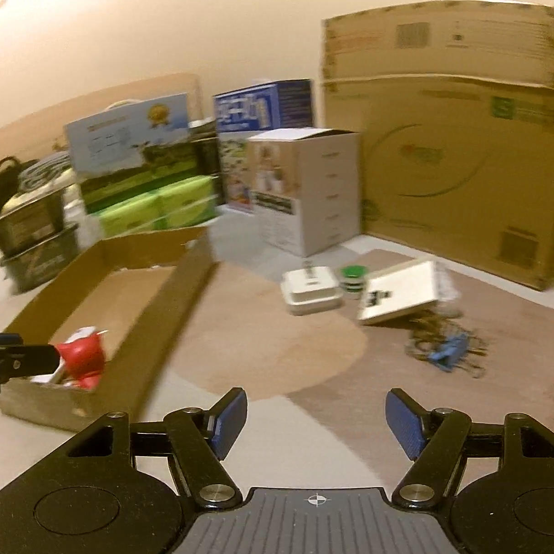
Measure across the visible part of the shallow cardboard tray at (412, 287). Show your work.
Physical size ≈ 9.1 cm
Edge pixels: (359, 302), (434, 279)
Size in the image = √((434 - 359)² + (302 - 279)²) = 78 px
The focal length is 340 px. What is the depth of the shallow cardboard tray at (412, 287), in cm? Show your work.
Distance = focal length × physical size / size in the image = 340 × 9.1 / 78 = 39.7 cm
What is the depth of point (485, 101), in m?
0.326
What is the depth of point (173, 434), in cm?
7.9
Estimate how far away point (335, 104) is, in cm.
48.8
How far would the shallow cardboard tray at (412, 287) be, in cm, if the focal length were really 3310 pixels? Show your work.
Distance = focal length × physical size / size in the image = 3310 × 9.1 / 78 = 386.2 cm
